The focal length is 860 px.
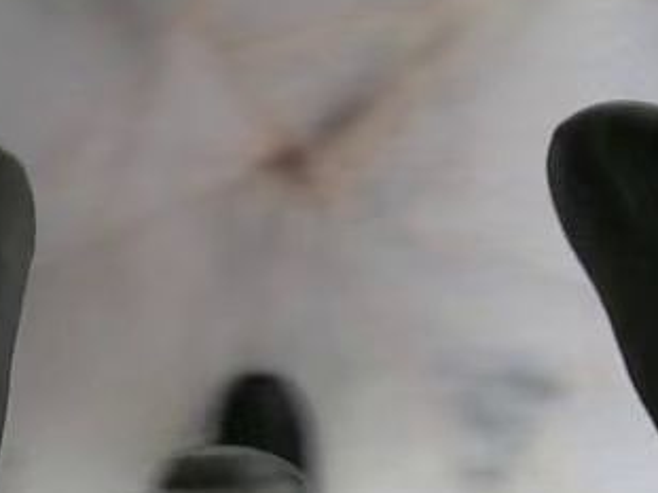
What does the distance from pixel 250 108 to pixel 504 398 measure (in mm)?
279

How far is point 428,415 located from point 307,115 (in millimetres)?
236

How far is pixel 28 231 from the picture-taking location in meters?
0.097

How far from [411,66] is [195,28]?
0.171 m

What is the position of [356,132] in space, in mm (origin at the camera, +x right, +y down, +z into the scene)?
(19, -86, 649)

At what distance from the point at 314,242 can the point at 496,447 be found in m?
0.191

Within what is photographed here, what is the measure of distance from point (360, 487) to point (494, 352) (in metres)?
0.135

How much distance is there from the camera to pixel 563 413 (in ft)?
2.091

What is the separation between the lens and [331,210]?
645 mm

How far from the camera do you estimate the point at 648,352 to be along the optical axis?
93 mm

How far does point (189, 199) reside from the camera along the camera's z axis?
0.645 metres

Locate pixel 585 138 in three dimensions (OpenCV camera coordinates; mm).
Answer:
(29, -13, 103)

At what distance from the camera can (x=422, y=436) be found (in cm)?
63.5

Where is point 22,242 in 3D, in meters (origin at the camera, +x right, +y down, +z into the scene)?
(-0.035, 0.000, 0.093)

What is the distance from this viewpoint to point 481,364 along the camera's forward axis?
2.094 ft

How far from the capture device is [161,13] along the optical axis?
668mm

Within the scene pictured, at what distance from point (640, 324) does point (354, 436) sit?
55.6 cm

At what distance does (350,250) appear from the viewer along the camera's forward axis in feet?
2.111
